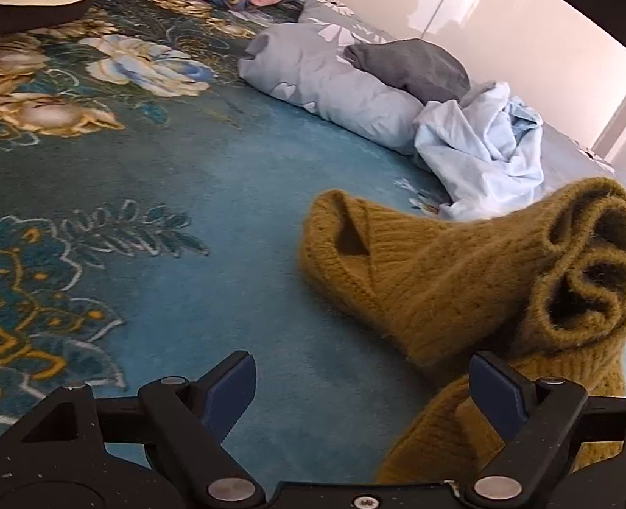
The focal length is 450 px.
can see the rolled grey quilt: Yep
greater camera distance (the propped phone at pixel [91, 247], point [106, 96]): Not in the image
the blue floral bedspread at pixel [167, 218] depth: 32.1 cm
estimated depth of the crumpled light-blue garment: 53.0 cm
